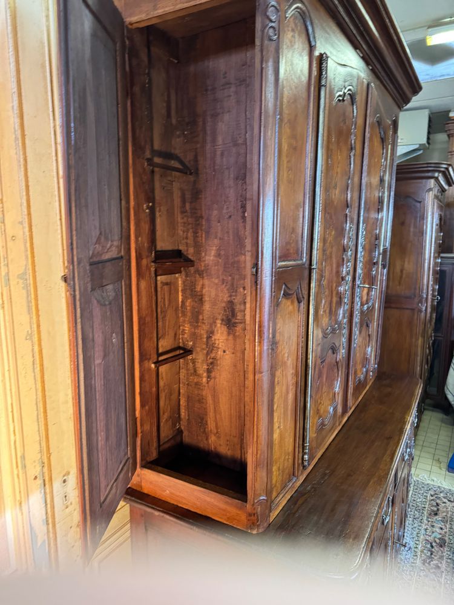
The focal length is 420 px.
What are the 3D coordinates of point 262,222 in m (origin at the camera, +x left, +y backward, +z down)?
(-0.08, -0.96, -0.18)

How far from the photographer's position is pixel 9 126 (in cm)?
88

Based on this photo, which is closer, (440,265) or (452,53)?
(452,53)

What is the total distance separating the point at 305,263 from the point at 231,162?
39 centimetres

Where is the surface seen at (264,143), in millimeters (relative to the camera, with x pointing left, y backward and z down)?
(-83, -929, -355)

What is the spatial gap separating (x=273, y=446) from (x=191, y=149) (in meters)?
0.93

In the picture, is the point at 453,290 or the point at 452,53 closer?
the point at 452,53

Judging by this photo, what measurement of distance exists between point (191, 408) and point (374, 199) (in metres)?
1.23

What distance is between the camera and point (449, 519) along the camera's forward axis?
2.41 meters

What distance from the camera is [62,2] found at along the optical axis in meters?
0.76

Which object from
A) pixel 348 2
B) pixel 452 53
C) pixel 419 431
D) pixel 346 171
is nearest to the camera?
pixel 348 2

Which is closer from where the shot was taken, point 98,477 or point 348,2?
point 98,477

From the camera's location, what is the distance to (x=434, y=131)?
4047mm

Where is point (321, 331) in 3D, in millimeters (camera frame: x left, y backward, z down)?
(-312, -1381, 97)

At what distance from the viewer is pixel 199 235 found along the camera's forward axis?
1.36m

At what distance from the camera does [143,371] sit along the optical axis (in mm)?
1282

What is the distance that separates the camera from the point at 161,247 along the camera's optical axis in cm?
133

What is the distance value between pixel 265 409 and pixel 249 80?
36.5 inches

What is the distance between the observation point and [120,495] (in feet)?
3.76

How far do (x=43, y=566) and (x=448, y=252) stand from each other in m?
4.12

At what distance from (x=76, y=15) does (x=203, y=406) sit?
1.16 m

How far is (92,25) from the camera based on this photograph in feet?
2.91

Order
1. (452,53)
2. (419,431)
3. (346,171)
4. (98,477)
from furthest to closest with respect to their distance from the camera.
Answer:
(419,431) > (452,53) > (346,171) > (98,477)
